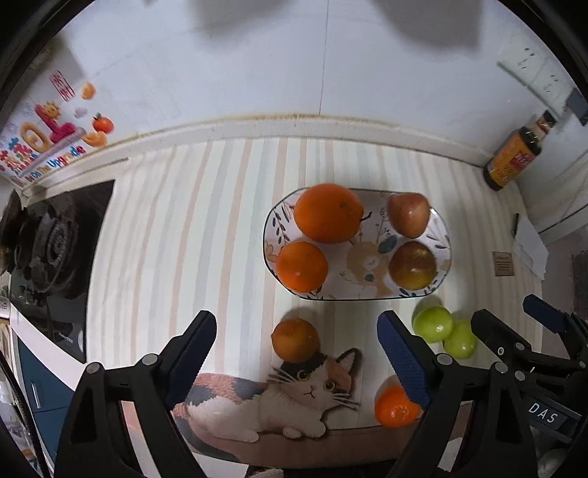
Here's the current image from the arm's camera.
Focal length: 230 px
1. The orange at x=327, y=211 is how far from the patterned plate at x=358, y=263?
A) 0.4 inches
B) 0.9 inches
C) 3.8 inches
D) 1.8 inches
C
2. Pick the farther one: the orange at x=327, y=211 or the patterned plate at x=358, y=263.
A) the orange
B) the patterned plate
B
3. Determine whether the orange at x=327, y=211 is wider than 6.5 inches.
A) No
B) Yes
A
